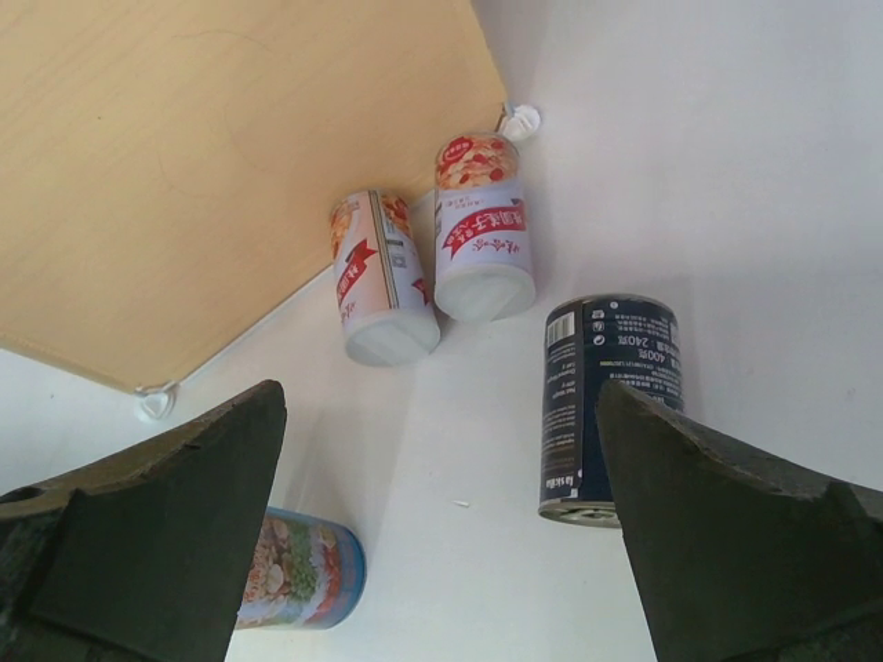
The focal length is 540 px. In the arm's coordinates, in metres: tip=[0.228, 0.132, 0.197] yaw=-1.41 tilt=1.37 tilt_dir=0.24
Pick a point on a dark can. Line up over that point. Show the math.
Dark can: pixel (609, 337)
Where the gripper would land: (547, 479)
Error right in the picture ~ 0.039 m
Error up in the picture ~ 0.066 m
Picture right, in the arm's axes = (cos(yaw), sin(yaw)) = (cos(-1.41), sin(-1.41)) = (0.160, -0.987)
Picture up, in the arm's axes = (-sin(yaw), cos(yaw)) = (0.987, 0.160)
Move = error right * picture right + error up * picture up = 0.039 * (0.160, -0.987) + 0.066 * (0.987, 0.160) = (0.071, -0.028) m
Target = tip + move = (0.228, 0.132) + (0.071, -0.028) = (0.299, 0.104) m
Length of the move = sqrt(0.071**2 + (-0.028)**2) = 0.076 m
Lined up before the move (within 0.02 m)? 0.076 >= 0.02, so no
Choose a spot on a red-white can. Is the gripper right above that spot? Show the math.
Red-white can: pixel (483, 244)
Where the gripper would land: (547, 479)
Error right in the picture ~ -0.028 m
Error up in the picture ~ 0.147 m
Picture right, in the arm's axes = (cos(yaw), sin(yaw)) = (cos(-1.41), sin(-1.41)) = (0.160, -0.987)
Picture up, in the arm's axes = (-sin(yaw), cos(yaw)) = (0.987, 0.160)
Move = error right * picture right + error up * picture up = -0.028 * (0.160, -0.987) + 0.147 * (0.987, 0.160) = (0.141, 0.051) m
Target = tip + move = (0.228, 0.132) + (0.141, 0.051) = (0.369, 0.183) m
Length of the move = sqrt(0.141**2 + 0.051**2) = 0.150 m
Lined up (within 0.02 m)? 0.150 >= 0.02, so no
